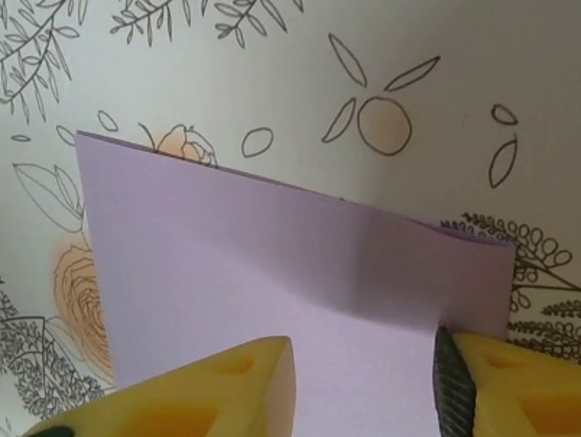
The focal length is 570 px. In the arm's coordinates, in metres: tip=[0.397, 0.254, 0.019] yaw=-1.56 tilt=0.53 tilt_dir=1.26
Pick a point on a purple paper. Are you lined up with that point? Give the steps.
Purple paper: pixel (217, 259)
Where the gripper would land: (388, 339)
Gap right in the image ≈ -0.038 m
Gap up in the image ≈ 0.006 m
Image right, in the arm's axes = (cos(yaw), sin(yaw)) = (cos(-1.56), sin(-1.56)) = (0.011, -1.000)
Image up, in the arm's axes = (-sin(yaw), cos(yaw)) = (1.000, 0.011)
Move = gap right × image right + gap up × image up = -0.038 × (0.011, -1.000) + 0.006 × (1.000, 0.011) = (0.006, 0.038) m
New position = tip + move = (0.397, 0.254) + (0.006, 0.038) = (0.403, 0.292) m
Length of the move = √(0.006² + 0.038²) = 0.038 m
Lined up (within 0.02 m)? 0.038 ≥ 0.02, so no
